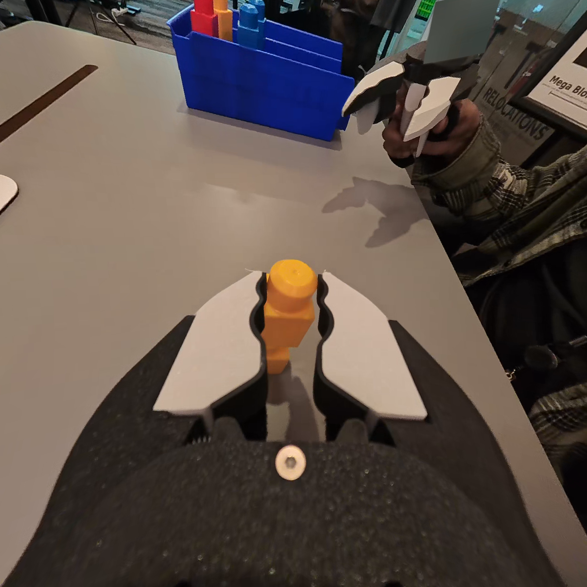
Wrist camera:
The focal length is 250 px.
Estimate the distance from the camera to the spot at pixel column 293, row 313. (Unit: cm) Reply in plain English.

The distance between the camera and the spot at pixel column 293, row 313 comes out to 13.9 centimetres.

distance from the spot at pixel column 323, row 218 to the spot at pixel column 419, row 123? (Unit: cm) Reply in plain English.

The Euclidean distance from the spot at pixel column 323, row 218 to the spot at pixel column 419, row 123 measures 14.4 centimetres.

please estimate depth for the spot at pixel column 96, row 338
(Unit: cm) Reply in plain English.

The camera is separated from the spot at pixel column 96, row 338 by 19.6 centimetres.

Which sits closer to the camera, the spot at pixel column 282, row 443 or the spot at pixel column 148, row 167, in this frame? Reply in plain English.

Between the spot at pixel column 282, row 443 and the spot at pixel column 148, row 167, the lens is nearest to the spot at pixel column 282, row 443.

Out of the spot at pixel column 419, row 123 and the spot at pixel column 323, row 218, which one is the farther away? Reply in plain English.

Between the spot at pixel column 323, row 218 and the spot at pixel column 419, row 123, the one that lies farther from the camera is the spot at pixel column 323, row 218.

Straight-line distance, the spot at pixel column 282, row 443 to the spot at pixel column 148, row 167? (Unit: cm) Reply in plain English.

Measured point to point, the spot at pixel column 282, row 443 and the spot at pixel column 148, row 167 are 38.4 centimetres apart.

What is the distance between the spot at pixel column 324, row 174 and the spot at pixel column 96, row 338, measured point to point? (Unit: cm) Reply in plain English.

The spot at pixel column 324, row 174 and the spot at pixel column 96, row 338 sit about 37.5 centimetres from each other.

